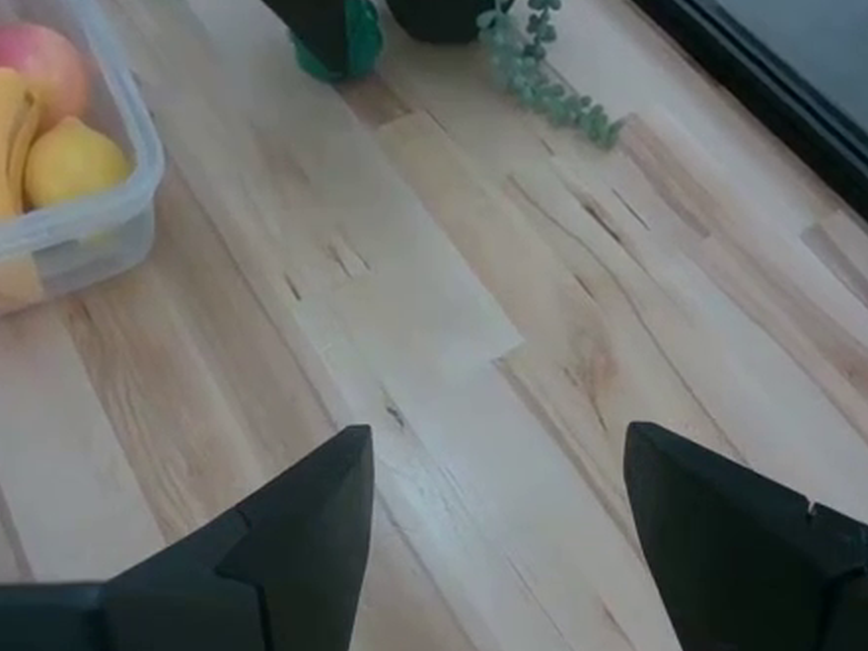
hmm, the lemon @ (75, 162)... left of my hand or right?
a. left
b. right
Answer: a
hmm, the trailing green sprig @ (519, 56)... left of my hand or right?
a. right
b. left
Answer: a
In the direction the gripper is pointing, how far off is the lemon @ (75, 162)?
a. 9.2 centimeters
b. 17.8 centimeters
c. 4.7 centimeters
Answer: b
how far forward along the gripper's pointing direction is the trailing green sprig @ (519, 56) relative to the finger tips
a. 9.2 centimeters
b. 16.9 centimeters
c. 57.4 centimeters
d. 31.2 centimeters
Answer: d
